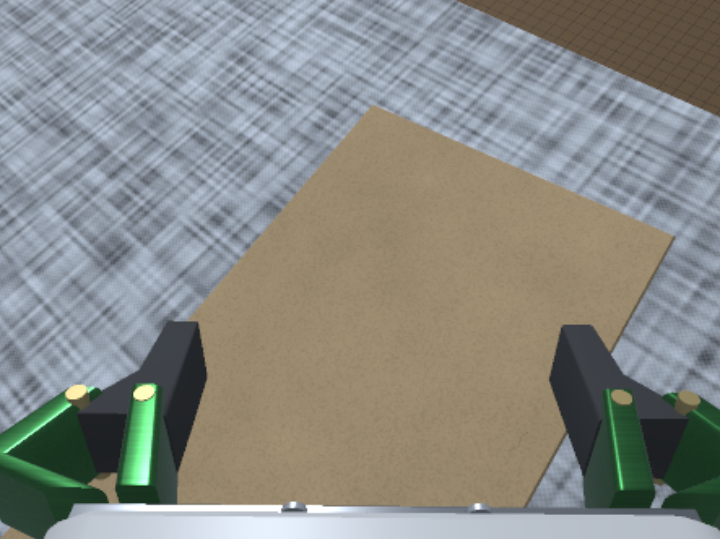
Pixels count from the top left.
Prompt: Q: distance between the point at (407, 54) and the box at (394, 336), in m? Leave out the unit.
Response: 0.206

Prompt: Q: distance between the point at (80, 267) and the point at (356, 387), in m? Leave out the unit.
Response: 0.185

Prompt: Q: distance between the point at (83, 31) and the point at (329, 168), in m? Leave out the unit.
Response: 0.261

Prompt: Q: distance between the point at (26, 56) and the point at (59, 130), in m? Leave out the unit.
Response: 0.078

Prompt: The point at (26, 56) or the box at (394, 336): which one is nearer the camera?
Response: box at (394, 336)

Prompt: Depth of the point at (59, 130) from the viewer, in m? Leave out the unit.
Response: 0.359

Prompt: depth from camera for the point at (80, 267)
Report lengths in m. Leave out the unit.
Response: 0.311

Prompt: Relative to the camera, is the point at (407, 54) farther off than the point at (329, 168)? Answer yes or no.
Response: Yes.

